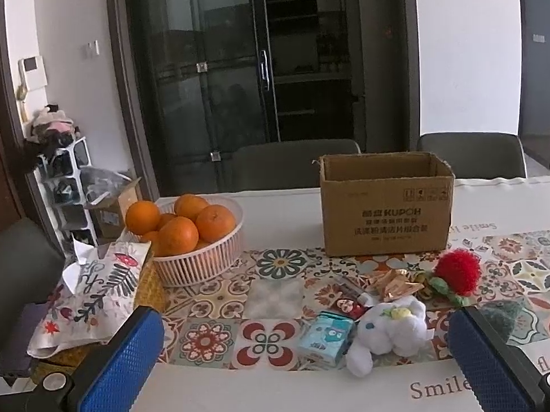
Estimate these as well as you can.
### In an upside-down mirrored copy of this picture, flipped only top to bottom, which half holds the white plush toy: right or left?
right

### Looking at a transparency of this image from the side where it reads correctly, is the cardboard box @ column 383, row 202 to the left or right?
right

